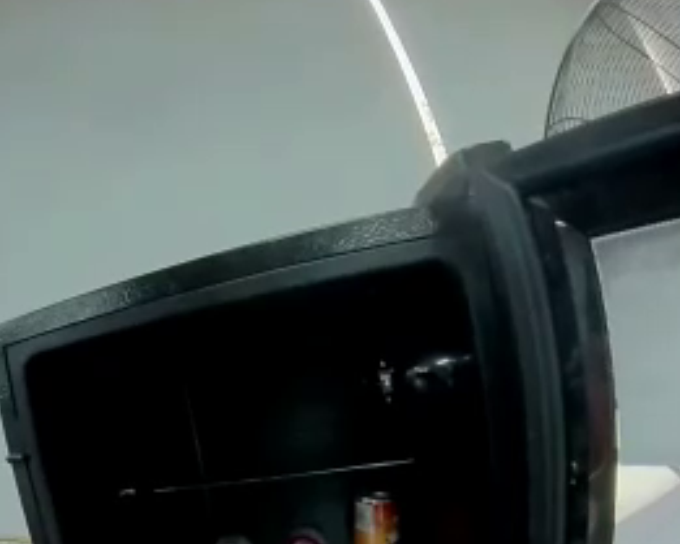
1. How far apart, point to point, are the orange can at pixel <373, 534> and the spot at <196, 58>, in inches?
around 45.7 inches
